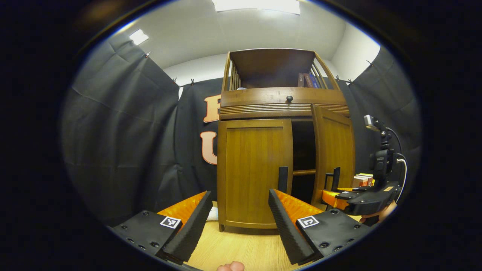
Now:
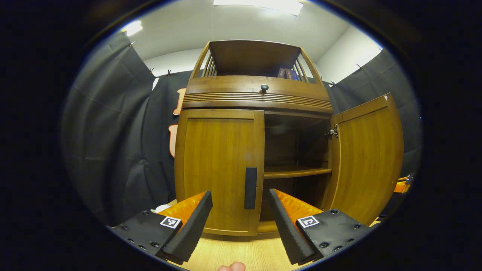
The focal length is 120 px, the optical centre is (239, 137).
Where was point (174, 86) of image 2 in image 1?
[200, 94]
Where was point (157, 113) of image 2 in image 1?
[187, 121]
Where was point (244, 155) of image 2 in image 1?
[277, 157]
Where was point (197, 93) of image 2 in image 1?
[232, 106]
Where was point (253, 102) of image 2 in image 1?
[281, 112]
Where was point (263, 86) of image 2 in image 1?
[288, 97]
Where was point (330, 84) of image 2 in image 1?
[347, 82]
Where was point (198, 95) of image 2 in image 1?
[233, 107]
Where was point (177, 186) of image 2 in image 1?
[218, 187]
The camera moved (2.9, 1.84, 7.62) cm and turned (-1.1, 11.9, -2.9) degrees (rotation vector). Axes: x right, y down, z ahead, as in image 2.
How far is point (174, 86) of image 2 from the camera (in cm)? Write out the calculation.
In image 1: (200, 94)
Lens distortion: too large to triangulate
Depth ≈ 97.0 cm
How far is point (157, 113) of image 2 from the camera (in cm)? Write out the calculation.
In image 1: (187, 121)
Lens distortion: too large to triangulate
Depth ≈ 89.4 cm
